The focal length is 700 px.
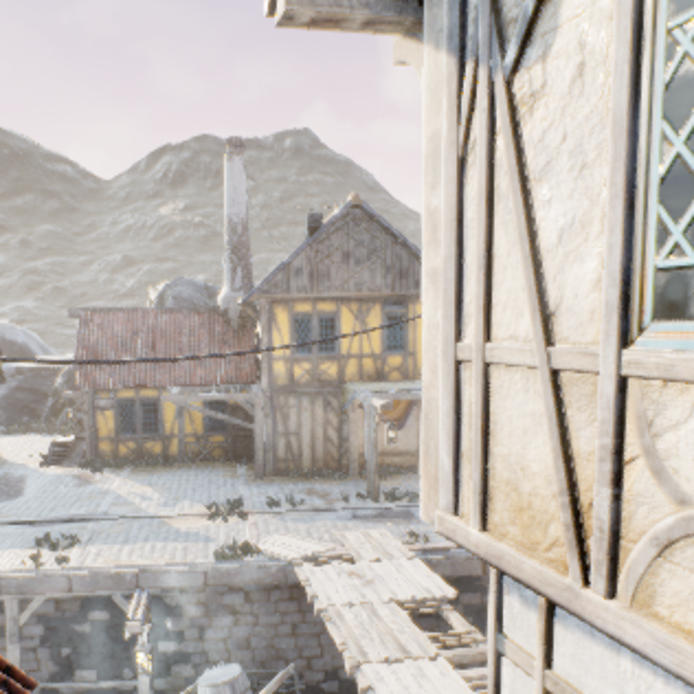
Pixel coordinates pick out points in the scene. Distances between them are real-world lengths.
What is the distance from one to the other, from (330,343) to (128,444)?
8.61m

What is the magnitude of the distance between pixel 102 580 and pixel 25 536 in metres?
3.91

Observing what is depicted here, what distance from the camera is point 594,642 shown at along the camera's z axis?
316 centimetres

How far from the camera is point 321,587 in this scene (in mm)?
12708

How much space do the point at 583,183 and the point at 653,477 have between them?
3.79 feet

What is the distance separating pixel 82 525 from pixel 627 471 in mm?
17258

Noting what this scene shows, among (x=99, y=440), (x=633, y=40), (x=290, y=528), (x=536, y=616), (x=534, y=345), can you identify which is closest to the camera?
(x=633, y=40)

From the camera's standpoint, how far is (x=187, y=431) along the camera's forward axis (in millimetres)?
25558

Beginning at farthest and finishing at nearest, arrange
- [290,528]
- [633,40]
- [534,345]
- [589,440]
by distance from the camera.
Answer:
[290,528]
[534,345]
[589,440]
[633,40]

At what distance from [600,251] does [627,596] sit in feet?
4.25

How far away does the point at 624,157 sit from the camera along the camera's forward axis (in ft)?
8.84

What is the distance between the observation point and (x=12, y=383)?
35716mm

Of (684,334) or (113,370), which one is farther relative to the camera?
(113,370)

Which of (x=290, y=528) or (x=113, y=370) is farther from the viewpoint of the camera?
(x=113, y=370)

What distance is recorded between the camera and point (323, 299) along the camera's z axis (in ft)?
76.2

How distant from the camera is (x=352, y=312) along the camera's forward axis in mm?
23422

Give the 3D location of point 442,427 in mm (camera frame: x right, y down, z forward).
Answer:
(501, 460, 3938)

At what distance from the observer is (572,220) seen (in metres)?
3.01

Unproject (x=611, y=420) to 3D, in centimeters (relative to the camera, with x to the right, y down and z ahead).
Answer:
(95, 29, 273)

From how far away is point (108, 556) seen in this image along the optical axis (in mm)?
14950

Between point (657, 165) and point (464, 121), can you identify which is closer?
point (657, 165)

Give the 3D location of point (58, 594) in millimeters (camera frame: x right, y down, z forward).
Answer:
(-6112, 5236, 13716)

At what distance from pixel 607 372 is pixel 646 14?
1.21 meters
